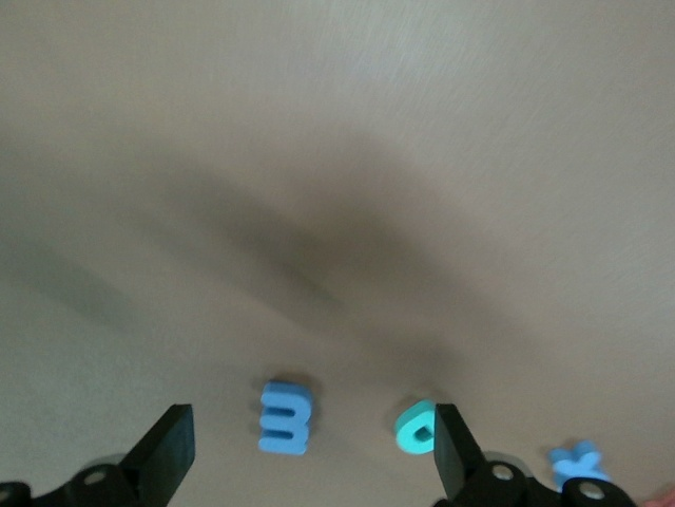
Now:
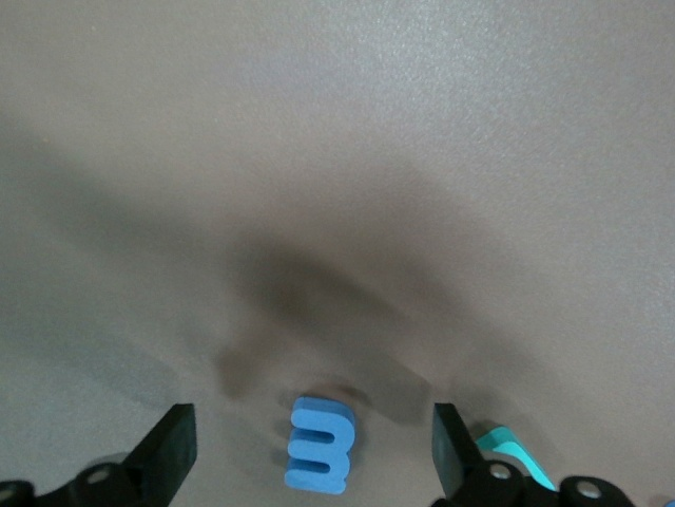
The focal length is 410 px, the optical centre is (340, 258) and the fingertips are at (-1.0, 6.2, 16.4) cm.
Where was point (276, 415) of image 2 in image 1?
[250, 397]
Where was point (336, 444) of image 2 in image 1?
[297, 418]
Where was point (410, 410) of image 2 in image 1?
[354, 390]
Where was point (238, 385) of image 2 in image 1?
[218, 374]
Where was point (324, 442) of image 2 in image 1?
[287, 416]
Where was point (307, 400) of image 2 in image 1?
[274, 385]
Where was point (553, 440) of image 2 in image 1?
[463, 408]
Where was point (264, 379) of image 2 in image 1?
[239, 369]
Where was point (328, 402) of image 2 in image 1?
[290, 386]
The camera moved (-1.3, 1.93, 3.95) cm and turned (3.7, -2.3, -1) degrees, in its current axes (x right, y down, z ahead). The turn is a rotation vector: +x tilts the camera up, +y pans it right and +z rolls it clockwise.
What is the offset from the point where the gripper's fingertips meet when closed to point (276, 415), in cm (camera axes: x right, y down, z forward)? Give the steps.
Same point in image 1: (250, 397)
Lens distortion: small, but the parallax is too slight for a reliable depth
Estimated depth ~ 15.6 cm
Right of the camera = (x - centre x) * depth / focal length = (276 - 340) * 15.6 / 410 = -2.4 cm
Down from the camera = (y - centre y) * depth / focal length = (415 - 258) * 15.6 / 410 = 6.0 cm
From the fingertips = (right, down, depth) - fingertips = (-2.4, 6.0, 15.6) - (-1.0, 6.2, 16.4) = (-1.4, -0.2, -0.8) cm
Between the fingers? yes
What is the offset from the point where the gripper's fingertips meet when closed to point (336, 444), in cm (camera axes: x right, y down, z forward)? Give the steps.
Same point in image 1: (297, 418)
Lens distortion: small
Corrected for the turn = (297, 418) rotated by (-3.7, 2.3, 1) degrees = (310, 448)
Disparity in x = 310 - 336 = -26 px
Pixels from centre = 310 - 340 = -30 px
Depth = (focal length * move right - pixels from centre * move ahead) / disparity = (410 * (-1.3) - (-30) * 3.95) / (-26) = (-533 - (-118.5)) / (-26) = -414.5 / (-26) = 15.9 cm
Right of the camera = (x - centre x) * depth / focal length = (336 - 340) * 15.9 / 410 = -0.2 cm
Down from the camera = (y - centre y) * depth / focal length = (444 - 258) * 15.9 / 410 = 7.2 cm
From the fingertips = (right, down, depth) - fingertips = (-0.2, 7.2, 15.9) - (-1.0, 6.2, 16.4) = (0.8, 1.0, -0.5) cm
Between the fingers? maybe
